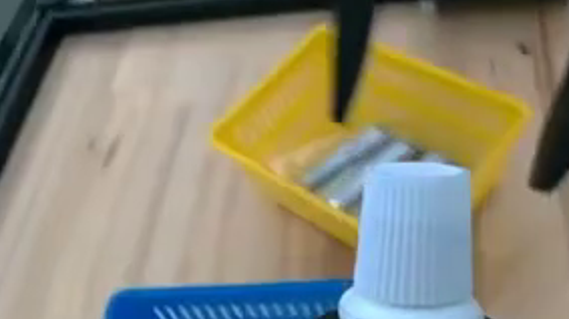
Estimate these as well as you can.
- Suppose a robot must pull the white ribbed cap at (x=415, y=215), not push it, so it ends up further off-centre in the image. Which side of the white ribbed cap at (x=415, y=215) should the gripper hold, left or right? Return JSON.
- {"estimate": "right"}
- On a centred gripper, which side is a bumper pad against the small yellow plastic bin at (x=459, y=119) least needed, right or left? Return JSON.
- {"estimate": "left"}
